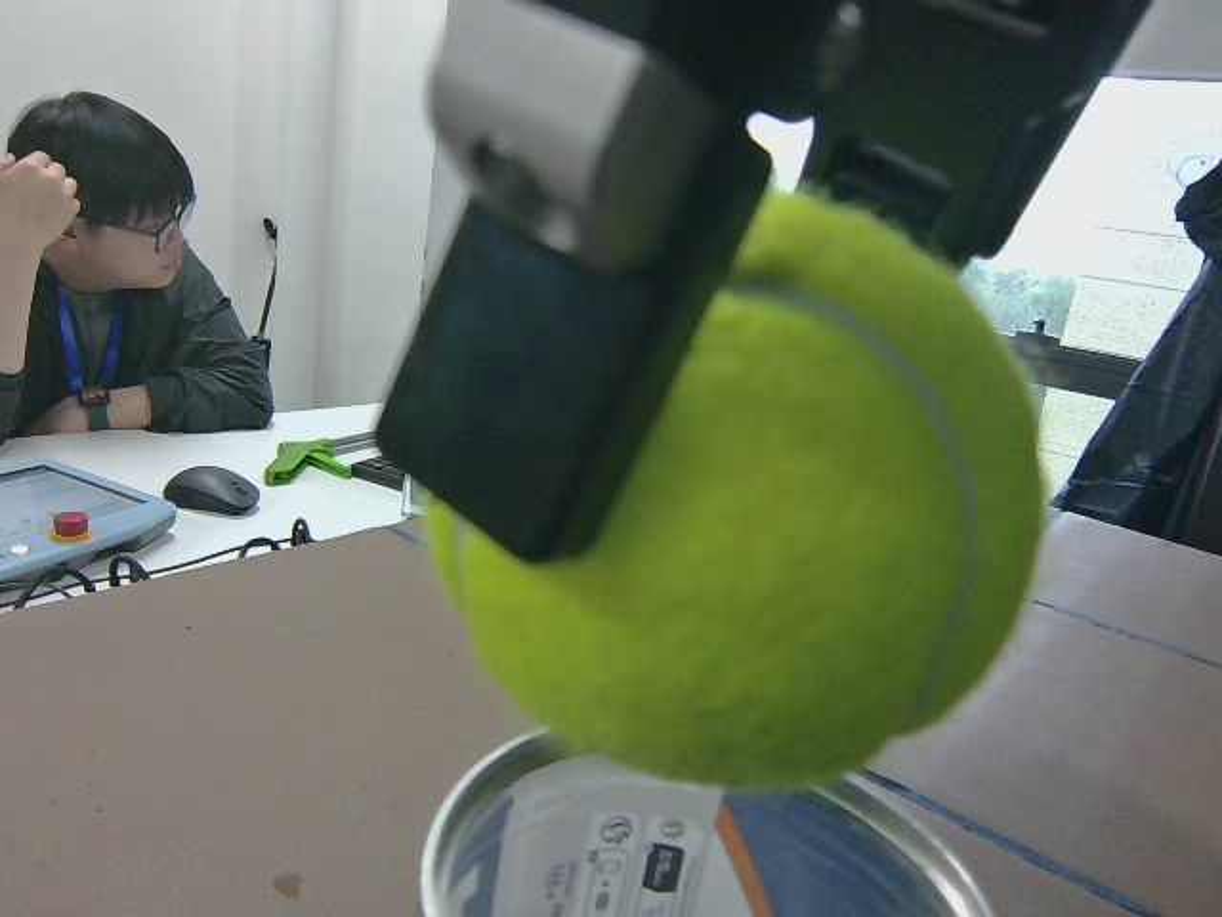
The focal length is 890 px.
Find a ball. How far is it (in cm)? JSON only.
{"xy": [804, 574], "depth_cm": 9.5}
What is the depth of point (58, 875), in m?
0.362
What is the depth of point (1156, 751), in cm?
58.9
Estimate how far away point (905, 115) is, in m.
0.127
